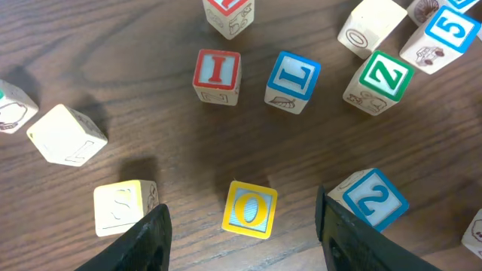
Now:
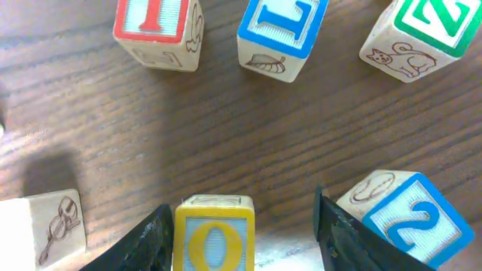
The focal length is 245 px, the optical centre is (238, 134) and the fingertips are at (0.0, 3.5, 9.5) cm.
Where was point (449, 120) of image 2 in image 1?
[402, 141]
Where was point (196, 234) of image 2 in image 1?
[241, 199]
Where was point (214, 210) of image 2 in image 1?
[253, 186]
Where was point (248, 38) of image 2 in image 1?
[273, 87]
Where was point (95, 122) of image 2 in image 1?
[168, 137]
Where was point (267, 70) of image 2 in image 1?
[283, 106]
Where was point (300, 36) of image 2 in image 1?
[304, 87]
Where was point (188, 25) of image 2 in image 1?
[237, 79]
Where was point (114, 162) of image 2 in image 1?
[180, 164]
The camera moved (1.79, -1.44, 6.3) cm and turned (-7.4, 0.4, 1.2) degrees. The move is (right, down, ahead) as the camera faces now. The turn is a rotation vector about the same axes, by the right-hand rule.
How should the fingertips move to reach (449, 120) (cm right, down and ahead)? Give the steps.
Match in image 1: (402, 141)
Lens distortion: small
Corrected for the turn = (402, 141) rotated by (7.4, -0.4, -1.2) degrees = (400, 106)
Parallax in x = 400 - 449 = -49 px
Pixels from centre = 400 - 238 = 162 px
Depth = (focal length × move right - pixels from centre × move ahead) / parallax = (245 × 1.79 - 162 × 6.3) / (-49) = (438.55 - 1020.6) / (-49) = -582.05 / (-49) = 11.9 cm
Right of the camera ≈ 10.4 cm
Down from the camera ≈ -0.7 cm
Offset = (right, down, depth) - fingertips = (10.4, -0.7, 11.9) - (0.0, 3.5, 9.5) = (10.4, -4.2, 2.4) cm
Between the fingers? no
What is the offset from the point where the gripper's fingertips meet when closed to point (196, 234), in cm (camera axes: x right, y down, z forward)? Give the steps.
Match in image 1: (241, 199)
Lens distortion: small
Corrected for the turn = (241, 199) rotated by (7.4, -0.4, -1.2) degrees = (240, 166)
Parallax in y = 166 - 234 = -68 px
Pixels from centre = 166 - 134 = 32 px
Depth = (focal length × move down - pixels from centre × move ahead) / parallax = (245 × (-1.44) - 32 × 6.3) / (-68) = (-352.8 - 201.6) / (-68) = -554.4 / (-68) = 8.2 cm
Right of the camera = (x - centre x) × depth / focal length = (196 - 238) × 8.2 / 245 = -1.4 cm
Down from the camera = (y - centre y) × depth / focal length = (234 - 134) × 8.2 / 245 = 3.3 cm
Offset = (right, down, depth) - fingertips = (-1.4, 3.3, 8.2) - (0.0, 3.5, 9.5) = (-1.4, -0.2, -1.3) cm
Between the fingers? yes
